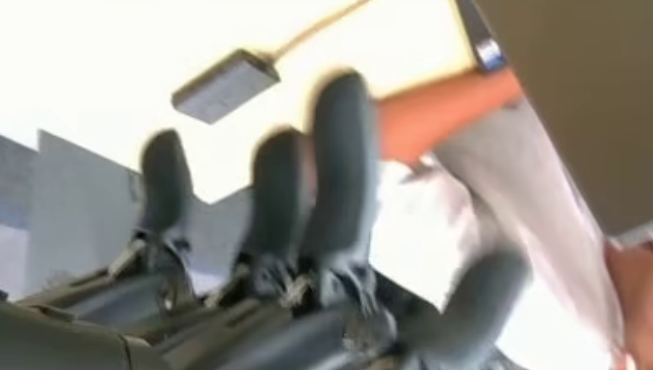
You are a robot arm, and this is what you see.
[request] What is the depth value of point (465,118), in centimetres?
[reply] 66.8
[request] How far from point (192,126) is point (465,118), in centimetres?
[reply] 25.4
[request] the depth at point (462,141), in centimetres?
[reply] 68.8
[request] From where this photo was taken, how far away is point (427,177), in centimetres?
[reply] 65.2
